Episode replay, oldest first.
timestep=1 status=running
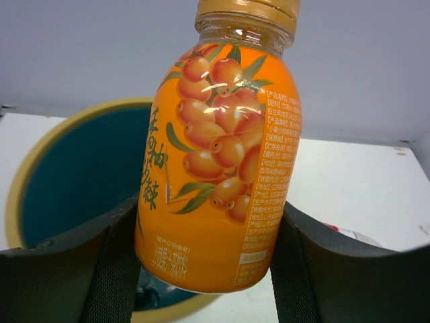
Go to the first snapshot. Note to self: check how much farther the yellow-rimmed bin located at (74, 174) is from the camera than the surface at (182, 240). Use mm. 224 millimetres
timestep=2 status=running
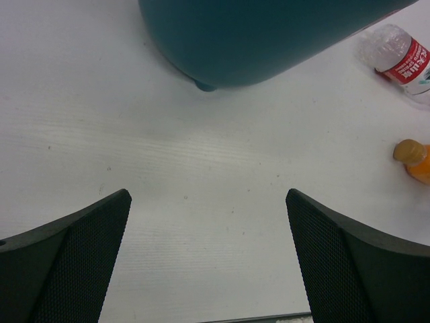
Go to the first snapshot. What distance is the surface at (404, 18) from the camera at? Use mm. 501 millimetres
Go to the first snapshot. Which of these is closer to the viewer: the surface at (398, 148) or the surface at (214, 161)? the surface at (214, 161)
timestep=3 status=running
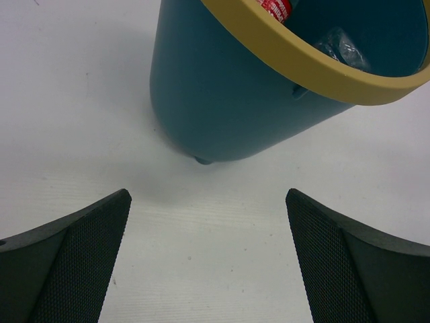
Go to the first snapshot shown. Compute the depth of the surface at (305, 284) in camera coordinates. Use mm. 77 millimetres
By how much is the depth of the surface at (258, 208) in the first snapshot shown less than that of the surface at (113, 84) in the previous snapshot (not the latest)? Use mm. 205 millimetres
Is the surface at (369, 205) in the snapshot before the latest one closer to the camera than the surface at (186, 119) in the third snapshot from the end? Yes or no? no
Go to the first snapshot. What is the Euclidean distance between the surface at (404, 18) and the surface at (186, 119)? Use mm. 614 millimetres
